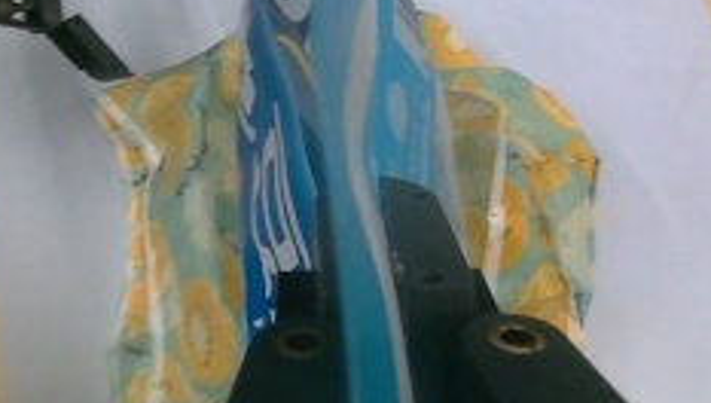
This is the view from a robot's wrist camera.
**Question:** Pixel x=47, y=169 — depth (inches)? A rough figure will do. Just the number.
**Answer:** 17

**Question:** Distance of pixel x=28, y=209 relative to pixel x=538, y=13 (inches)? A rough figure will do. Just the number.
**Answer:** 14

**Question:** Determine the distance from pixel x=224, y=120 to pixel x=47, y=169. Give it in inches. A rough figure will do. Just the number.
**Answer:** 6

**Question:** how far is pixel x=41, y=212 from pixel x=517, y=215 in real life
Give it in inches. A rough figure will do. Just the number.
**Answer:** 12

